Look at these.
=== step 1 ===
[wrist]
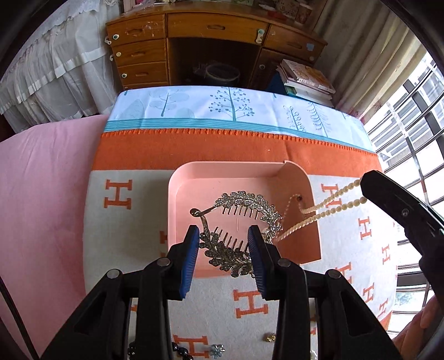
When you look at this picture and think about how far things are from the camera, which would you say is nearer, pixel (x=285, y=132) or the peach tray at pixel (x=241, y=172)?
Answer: peach tray at pixel (x=241, y=172)
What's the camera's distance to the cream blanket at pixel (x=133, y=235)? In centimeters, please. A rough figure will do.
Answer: 20
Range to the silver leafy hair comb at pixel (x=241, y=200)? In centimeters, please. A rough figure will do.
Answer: 14
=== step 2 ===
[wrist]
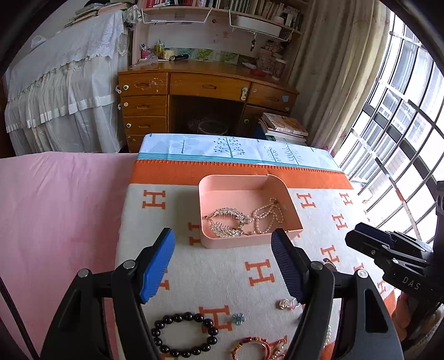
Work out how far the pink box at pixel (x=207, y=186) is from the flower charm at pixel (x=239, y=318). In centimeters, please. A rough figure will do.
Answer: 24
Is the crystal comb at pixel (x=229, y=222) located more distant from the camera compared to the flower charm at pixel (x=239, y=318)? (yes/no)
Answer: Yes
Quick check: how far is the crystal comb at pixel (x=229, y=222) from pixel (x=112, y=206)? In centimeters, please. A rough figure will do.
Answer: 34
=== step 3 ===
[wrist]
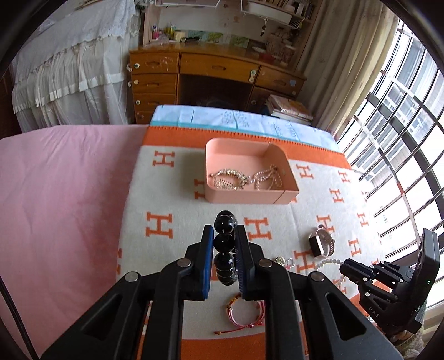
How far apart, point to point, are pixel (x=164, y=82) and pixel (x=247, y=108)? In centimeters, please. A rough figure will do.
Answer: 61
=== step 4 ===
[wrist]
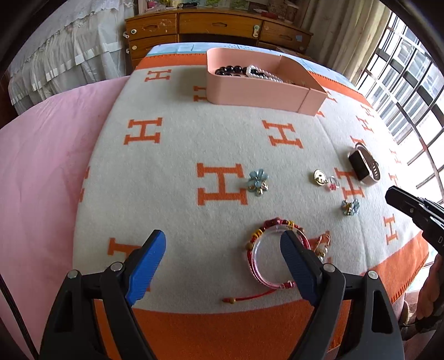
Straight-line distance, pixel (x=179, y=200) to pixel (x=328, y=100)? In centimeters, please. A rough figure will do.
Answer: 35
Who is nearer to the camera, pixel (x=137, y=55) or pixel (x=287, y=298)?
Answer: pixel (x=287, y=298)
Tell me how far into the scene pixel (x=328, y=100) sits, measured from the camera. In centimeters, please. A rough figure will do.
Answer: 27
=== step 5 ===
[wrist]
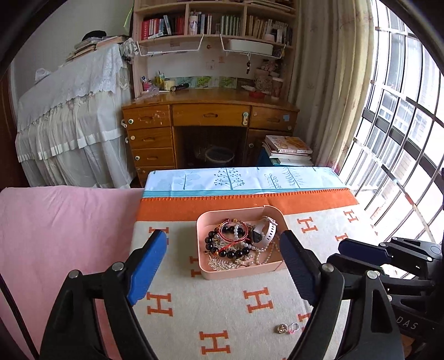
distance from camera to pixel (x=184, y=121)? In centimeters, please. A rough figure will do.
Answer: 101
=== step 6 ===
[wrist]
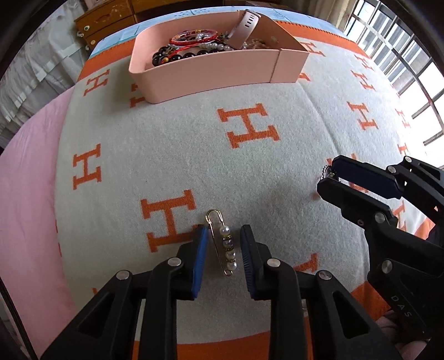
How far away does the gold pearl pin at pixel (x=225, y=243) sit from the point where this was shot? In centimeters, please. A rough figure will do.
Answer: 12
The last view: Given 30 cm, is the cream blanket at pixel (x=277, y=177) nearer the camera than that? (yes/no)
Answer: Yes
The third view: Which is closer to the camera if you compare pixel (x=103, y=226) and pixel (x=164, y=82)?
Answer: pixel (x=103, y=226)
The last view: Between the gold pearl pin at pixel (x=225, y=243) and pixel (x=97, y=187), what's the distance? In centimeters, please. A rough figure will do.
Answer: 13
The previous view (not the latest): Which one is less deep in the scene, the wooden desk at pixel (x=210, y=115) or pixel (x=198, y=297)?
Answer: pixel (x=198, y=297)
